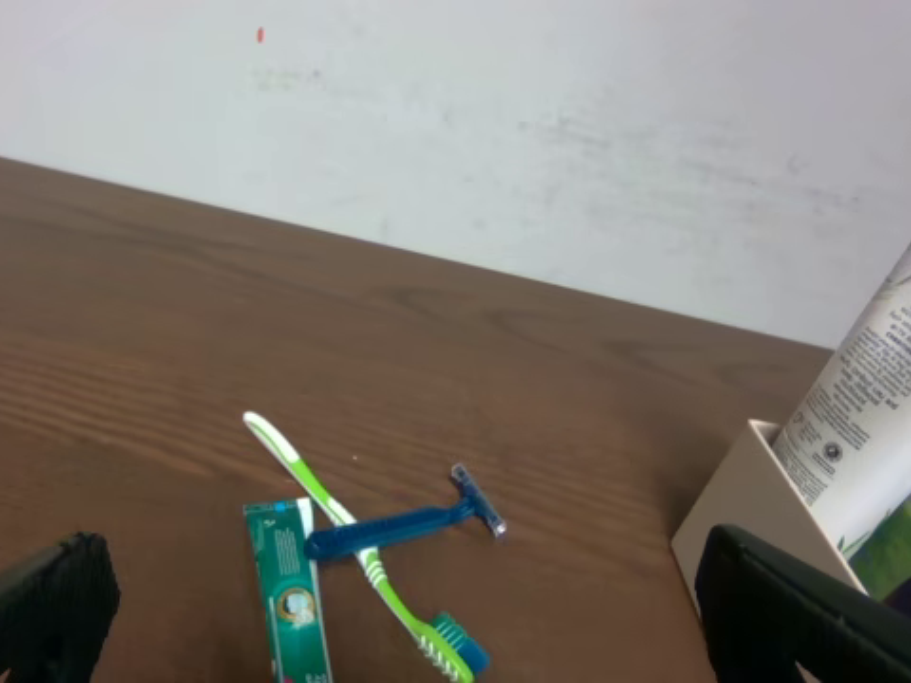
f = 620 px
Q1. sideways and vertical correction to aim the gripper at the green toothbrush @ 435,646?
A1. Right 0.7 inches, down 6.0 inches.

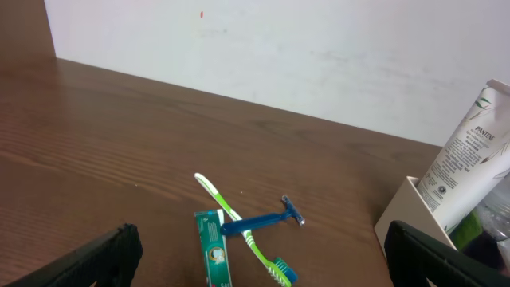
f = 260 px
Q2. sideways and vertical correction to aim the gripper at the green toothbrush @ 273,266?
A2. Right 0.7 inches, down 6.0 inches.

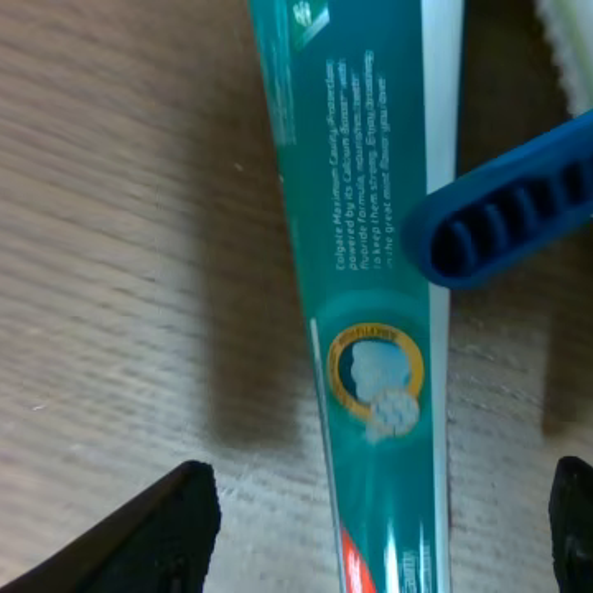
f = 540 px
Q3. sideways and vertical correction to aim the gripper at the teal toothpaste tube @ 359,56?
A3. Left 0.0 inches, up 2.7 inches.

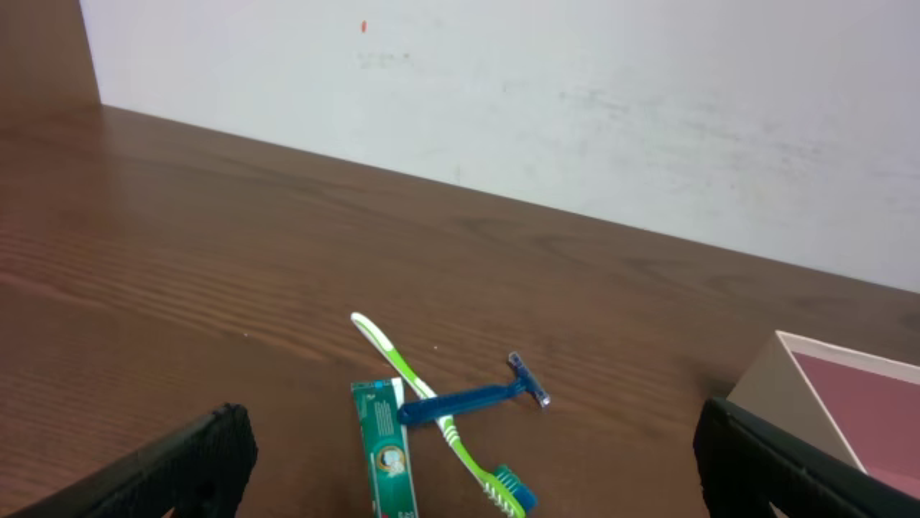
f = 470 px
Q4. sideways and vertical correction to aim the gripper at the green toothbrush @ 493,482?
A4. Right 0.7 inches, down 6.0 inches.

